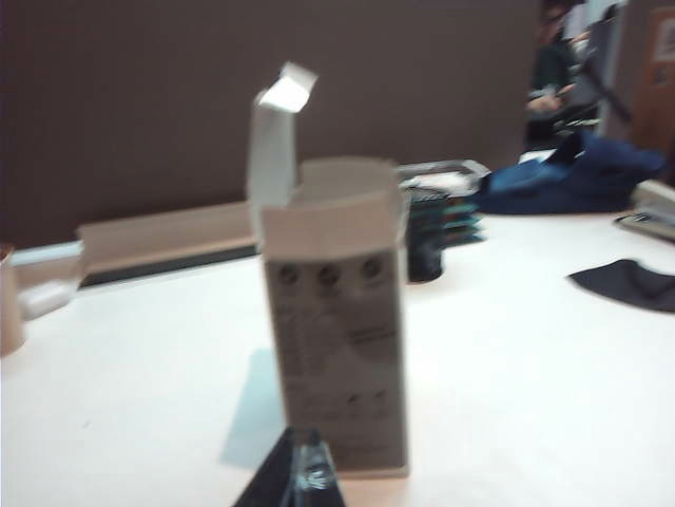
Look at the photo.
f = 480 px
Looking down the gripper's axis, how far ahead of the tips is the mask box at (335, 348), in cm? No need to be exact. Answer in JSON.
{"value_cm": 15}

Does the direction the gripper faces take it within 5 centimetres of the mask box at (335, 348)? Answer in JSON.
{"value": false}

